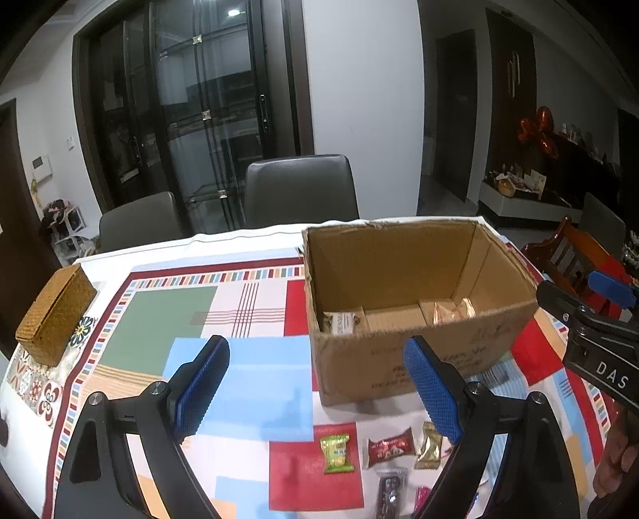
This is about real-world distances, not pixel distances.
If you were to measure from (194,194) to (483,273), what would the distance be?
1.579m

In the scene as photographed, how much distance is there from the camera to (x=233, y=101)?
3.404ft

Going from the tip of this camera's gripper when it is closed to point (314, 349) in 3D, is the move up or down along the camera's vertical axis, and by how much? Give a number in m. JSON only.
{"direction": "down", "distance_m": 0.022}

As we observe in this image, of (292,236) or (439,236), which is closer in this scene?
(439,236)

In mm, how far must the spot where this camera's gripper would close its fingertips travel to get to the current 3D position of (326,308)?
216

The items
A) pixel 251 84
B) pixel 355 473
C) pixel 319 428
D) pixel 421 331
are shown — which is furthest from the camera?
pixel 251 84

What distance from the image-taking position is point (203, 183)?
134.3 centimetres

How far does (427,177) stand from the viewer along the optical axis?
10.098 ft

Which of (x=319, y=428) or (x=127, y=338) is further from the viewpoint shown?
(x=127, y=338)

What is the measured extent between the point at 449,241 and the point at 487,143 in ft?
7.804

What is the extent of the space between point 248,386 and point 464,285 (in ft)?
1.086

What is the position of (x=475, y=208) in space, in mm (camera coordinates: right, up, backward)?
(1699, 675, -2176)

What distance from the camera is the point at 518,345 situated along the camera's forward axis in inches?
10.67

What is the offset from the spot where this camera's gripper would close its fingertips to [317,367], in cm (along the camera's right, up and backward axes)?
(0.1, -4.3, -5.7)

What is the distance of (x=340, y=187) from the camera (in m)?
0.788

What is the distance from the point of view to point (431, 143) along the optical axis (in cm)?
278.3

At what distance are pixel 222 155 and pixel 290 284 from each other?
117.5 cm

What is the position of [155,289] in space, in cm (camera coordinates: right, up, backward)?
(-34.5, -4.0, -44.4)

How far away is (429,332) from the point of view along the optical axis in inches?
6.32

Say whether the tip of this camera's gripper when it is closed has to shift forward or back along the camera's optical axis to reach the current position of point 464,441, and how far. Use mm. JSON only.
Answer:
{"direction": "back", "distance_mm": 85}

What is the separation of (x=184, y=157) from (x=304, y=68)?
868mm

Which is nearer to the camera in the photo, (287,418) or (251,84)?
(287,418)

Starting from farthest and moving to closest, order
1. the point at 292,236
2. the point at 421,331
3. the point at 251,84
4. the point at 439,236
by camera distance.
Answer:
the point at 251,84 > the point at 292,236 > the point at 439,236 > the point at 421,331

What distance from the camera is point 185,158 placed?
1.224m

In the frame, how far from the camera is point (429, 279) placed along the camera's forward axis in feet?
1.060

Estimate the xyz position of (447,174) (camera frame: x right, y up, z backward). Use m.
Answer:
(1.695, 1.258, -2.688)

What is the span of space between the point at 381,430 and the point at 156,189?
178.4 cm
